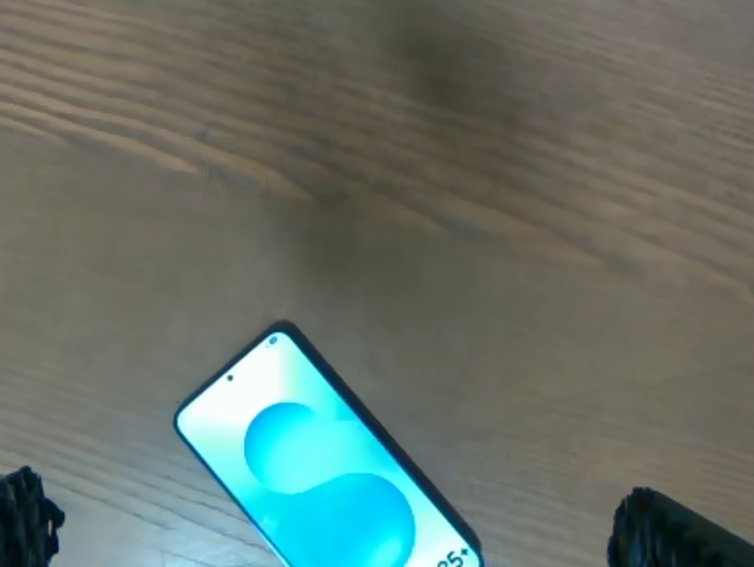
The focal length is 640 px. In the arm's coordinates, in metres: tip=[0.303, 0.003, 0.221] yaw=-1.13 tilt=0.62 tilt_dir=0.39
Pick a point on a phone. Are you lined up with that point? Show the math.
Phone: pixel (358, 524)
Going straight down, the gripper lands at: (311, 444)
Offset right in the picture ≈ 0.023 m
Offset up in the picture ≈ -0.037 m
Picture right, in the arm's axes = (cos(yaw), sin(yaw)) = (cos(-1.13), sin(-1.13)) = (0.427, -0.904)
Picture up, in the arm's axes = (-sin(yaw), cos(yaw)) = (0.904, 0.427)
Move = offset right * picture right + offset up * picture up = 0.023 * (0.427, -0.904) + (-0.037) * (0.904, 0.427) = (-0.024, -0.037) m
New position = tip + move = (0.303, 0.003) + (-0.024, -0.037) = (0.279, -0.034) m
Length of the move = sqrt((-0.024)^2 + (-0.037)^2) = 0.044 m
Lined up (within 0.02 m)? 0.044 >= 0.02, so no
